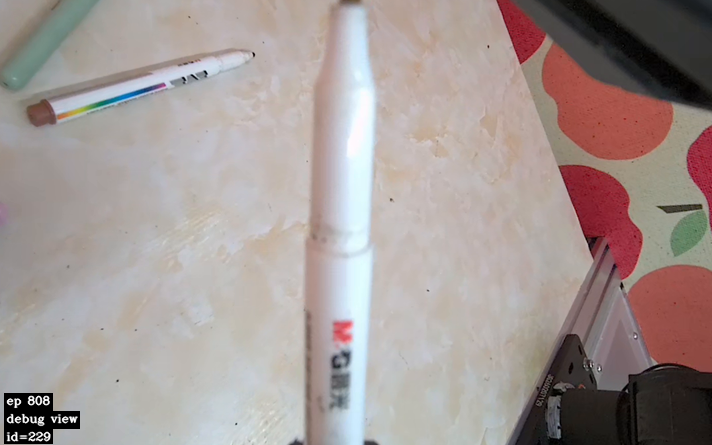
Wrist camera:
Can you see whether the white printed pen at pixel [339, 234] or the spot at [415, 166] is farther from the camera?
The more distant is the spot at [415, 166].
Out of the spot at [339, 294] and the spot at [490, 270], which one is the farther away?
I'd go with the spot at [490, 270].
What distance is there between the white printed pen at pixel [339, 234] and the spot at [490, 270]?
Looks like 39.1 centimetres.
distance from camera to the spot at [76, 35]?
It's roughly 20.6 centimetres from the lens.
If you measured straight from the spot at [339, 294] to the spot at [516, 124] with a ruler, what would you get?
roughly 52.0 centimetres
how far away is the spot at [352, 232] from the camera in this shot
Approximately 6.4 centimetres.
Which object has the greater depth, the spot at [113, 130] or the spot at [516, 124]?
The spot at [516, 124] is further away.
